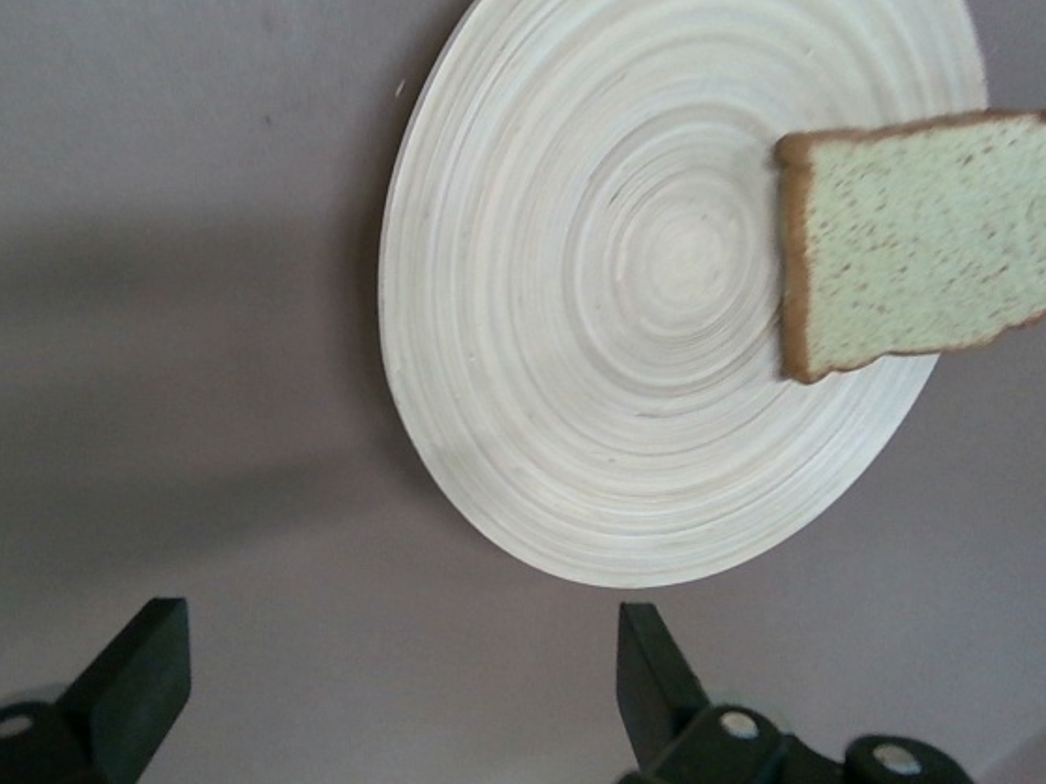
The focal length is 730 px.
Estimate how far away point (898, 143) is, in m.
0.306
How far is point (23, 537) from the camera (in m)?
0.261
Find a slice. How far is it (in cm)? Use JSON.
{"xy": [915, 242], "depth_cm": 32.2}
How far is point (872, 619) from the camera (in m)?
0.472
